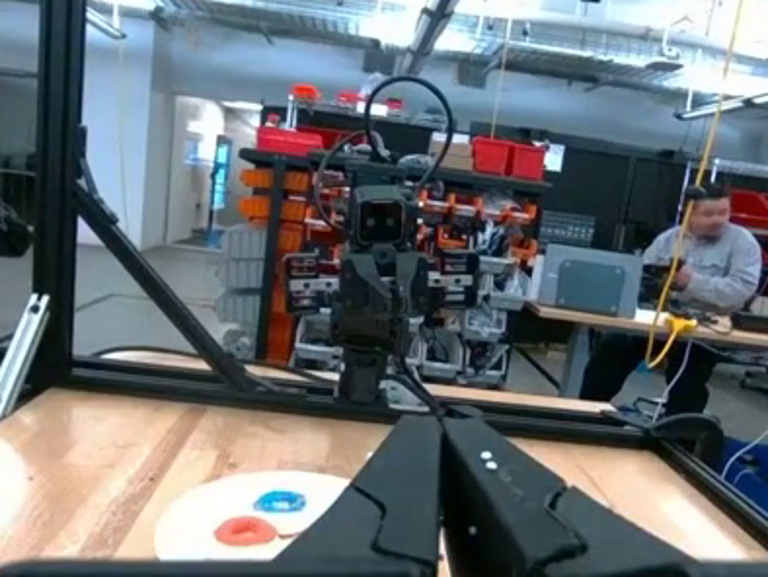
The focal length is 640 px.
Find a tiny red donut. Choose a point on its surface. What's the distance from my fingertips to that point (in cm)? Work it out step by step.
Where the fingertips would meet: pixel (437, 431), depth ≈ 10.9 cm
Tiny red donut: pixel (244, 531), depth ≈ 44.1 cm
Forward = object depth − fingertip depth = 44.1 − 10.9 = 33.2 cm
Right of the fingertips ≈ -10.2 cm
Down from the fingertips ≈ 12.6 cm
Straight-line distance = √(forward² + right² + down²) = √(33.2² + (-10.2)² + 12.6²) = 36.9 cm
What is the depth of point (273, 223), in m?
2.37
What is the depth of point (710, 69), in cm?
406.9
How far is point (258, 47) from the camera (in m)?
4.61
